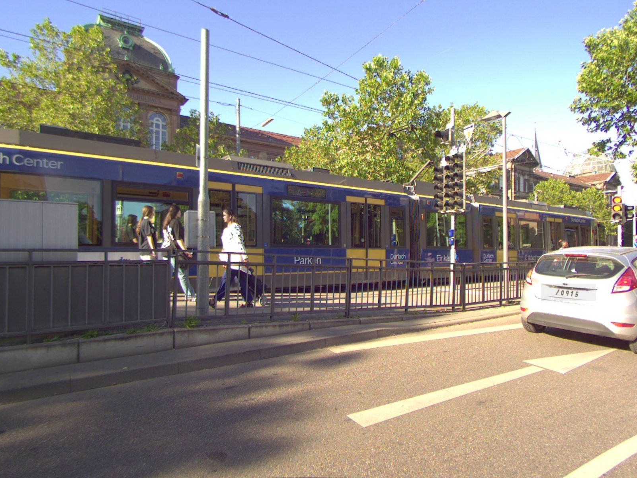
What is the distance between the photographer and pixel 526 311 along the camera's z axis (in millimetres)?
6197

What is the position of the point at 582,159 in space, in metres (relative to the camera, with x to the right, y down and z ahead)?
(14.07, -4.09, 21.17)

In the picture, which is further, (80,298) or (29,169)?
(29,169)

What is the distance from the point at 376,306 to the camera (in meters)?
6.96

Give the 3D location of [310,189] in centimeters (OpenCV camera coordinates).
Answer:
(-22, -130, 1056)

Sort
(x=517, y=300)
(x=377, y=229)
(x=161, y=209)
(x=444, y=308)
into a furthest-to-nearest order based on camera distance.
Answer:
(x=377, y=229) → (x=444, y=308) → (x=161, y=209) → (x=517, y=300)

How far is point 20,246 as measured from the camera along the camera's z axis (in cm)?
397

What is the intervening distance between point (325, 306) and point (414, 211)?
6.87m

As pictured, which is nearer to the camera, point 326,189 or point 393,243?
point 326,189

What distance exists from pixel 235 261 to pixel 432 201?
7.50m

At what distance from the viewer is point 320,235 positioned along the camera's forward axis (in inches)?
420

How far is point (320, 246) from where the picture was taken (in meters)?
10.7

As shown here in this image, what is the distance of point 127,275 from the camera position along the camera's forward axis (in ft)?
14.9

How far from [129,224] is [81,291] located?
3116 millimetres

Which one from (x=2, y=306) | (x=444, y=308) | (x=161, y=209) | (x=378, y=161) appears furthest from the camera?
(x=378, y=161)

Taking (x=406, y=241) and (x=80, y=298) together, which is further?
(x=406, y=241)

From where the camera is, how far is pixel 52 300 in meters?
4.09

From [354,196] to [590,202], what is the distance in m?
74.7

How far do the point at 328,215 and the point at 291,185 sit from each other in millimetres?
1362

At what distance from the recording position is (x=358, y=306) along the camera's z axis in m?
6.63

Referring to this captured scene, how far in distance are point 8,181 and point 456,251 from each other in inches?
521

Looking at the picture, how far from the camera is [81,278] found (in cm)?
425

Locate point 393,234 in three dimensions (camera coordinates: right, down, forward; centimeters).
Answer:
(239, -14, 1244)
